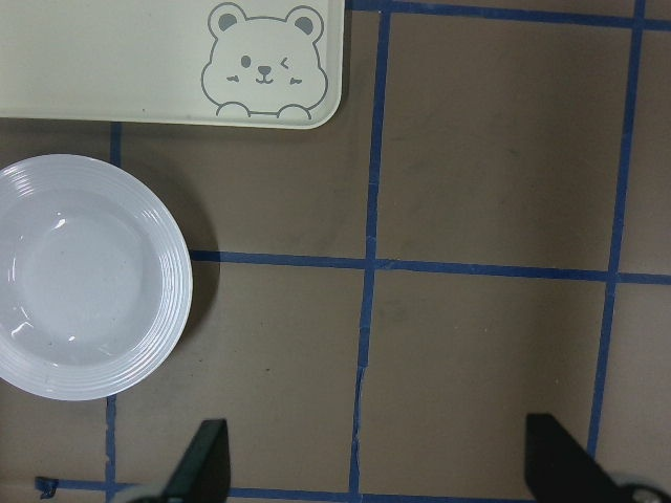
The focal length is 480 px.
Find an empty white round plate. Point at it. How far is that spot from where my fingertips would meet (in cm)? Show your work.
Where the fingertips would meet: pixel (374, 430), depth ≈ 16.0 cm
Empty white round plate: pixel (179, 284), depth ≈ 44.5 cm
Ahead = object depth - fingertip depth = 44.5 - 16.0 = 28.5 cm
Right of the fingertips ≈ -16.0 cm
Down from the fingertips ≈ -2.7 cm
Distance = sqrt(ahead^2 + right^2 + down^2) = sqrt(28.5^2 + (-16.0)^2 + (-2.7)^2) = 32.8 cm
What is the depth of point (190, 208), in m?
0.461
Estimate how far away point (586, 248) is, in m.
0.473
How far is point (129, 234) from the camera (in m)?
0.450
